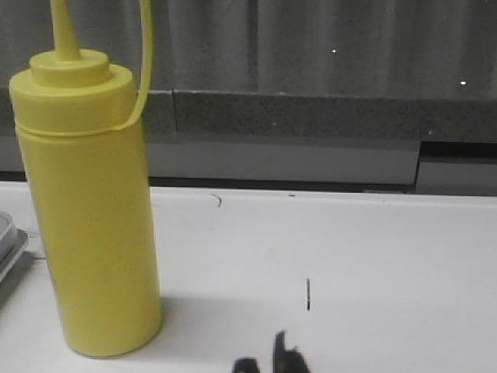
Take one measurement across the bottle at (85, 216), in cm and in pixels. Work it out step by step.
Real span ≈ 17.2 cm
Endpoints: (79, 46), (91, 356)
Span in pixels = sqrt((91 - 79)^2 + (356 - 46)^2) = 310 px
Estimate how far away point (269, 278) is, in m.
0.419
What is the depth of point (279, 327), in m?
0.372
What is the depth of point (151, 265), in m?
0.333
